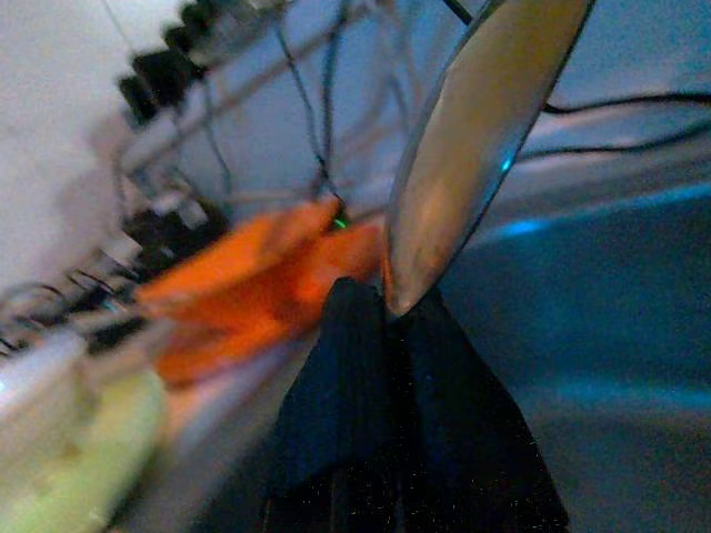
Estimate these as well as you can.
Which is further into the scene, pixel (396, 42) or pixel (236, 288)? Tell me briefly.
Pixel (396, 42) is the farther one.
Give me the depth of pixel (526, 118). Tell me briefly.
Roughly 7.4 centimeters.
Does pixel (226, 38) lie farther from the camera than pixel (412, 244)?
yes
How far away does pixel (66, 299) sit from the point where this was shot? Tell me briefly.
Somewhere near 71.8 centimeters.
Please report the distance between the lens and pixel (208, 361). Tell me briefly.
Pixel (208, 361) sits about 34.7 centimeters away.
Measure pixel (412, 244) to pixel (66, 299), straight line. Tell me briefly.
The distance is about 79.6 centimeters.
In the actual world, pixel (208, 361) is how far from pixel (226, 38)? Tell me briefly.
roughly 34.3 centimeters
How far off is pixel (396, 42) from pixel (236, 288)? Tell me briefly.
approx 25.3 centimeters
